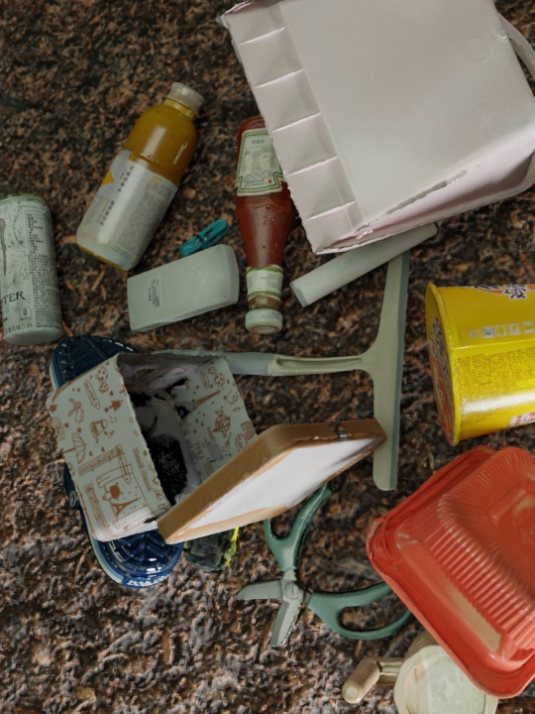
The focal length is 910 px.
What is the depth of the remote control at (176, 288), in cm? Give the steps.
Opposite edges: (128, 305), (239, 270)
True span across the view ≈ 11.1 cm
Span in the image = √((239 - 128)² + (305 - 270)²) = 116 px
Depth = focal length · true span / span in the image = 910 · 11.1 / 116 = 87.1 cm
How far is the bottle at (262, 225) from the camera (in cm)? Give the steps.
Opposite edges: (261, 117), (259, 334)
True span across the view ≈ 20.3 cm
Span in the image = √((261 - 259)² + (334 - 117)²) = 217 px
Depth = focal length · true span / span in the image = 910 · 20.3 / 217 = 85.1 cm
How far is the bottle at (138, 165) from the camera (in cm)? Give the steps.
Opposite edges: (190, 87), (99, 259)
True span across the view ≈ 19.2 cm
Span in the image = √((190 - 99)² + (259 - 87)²) = 195 px
Depth = focal length · true span / span in the image = 910 · 19.2 / 195 = 89.6 cm
